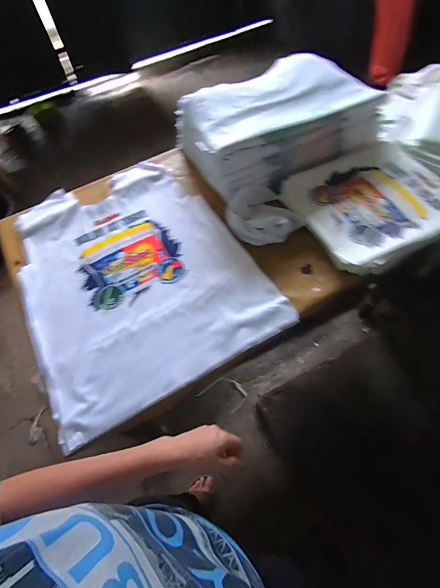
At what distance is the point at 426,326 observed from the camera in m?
1.231

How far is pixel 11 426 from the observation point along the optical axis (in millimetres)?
1370

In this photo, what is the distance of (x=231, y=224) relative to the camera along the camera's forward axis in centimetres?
82.5

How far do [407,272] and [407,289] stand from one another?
0.082 metres

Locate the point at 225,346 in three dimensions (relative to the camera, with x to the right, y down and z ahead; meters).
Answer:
(0.013, 0.117, 0.667)

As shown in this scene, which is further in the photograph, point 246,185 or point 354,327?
point 354,327

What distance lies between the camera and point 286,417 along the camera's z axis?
1143 mm

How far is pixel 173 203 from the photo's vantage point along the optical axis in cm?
90.4

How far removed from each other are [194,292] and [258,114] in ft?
1.829

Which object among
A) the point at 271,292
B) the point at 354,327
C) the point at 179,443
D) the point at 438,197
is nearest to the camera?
the point at 179,443

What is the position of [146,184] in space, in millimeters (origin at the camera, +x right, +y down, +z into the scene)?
(-230, -343, 942)

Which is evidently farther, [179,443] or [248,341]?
[248,341]

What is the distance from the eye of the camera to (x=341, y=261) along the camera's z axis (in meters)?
0.732

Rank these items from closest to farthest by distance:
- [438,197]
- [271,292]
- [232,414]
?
[271,292], [438,197], [232,414]

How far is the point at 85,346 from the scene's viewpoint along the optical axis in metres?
0.695

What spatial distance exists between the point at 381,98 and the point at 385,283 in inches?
31.51

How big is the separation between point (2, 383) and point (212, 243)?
4.574 ft

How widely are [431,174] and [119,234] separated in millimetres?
909

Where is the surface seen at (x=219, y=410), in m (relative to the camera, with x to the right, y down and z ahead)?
(-0.003, 0.512, 1.321)

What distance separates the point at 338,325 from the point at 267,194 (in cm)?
84.9

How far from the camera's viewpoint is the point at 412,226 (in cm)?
75.6

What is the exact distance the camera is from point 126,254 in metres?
0.824

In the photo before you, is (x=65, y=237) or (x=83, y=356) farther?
(x=65, y=237)
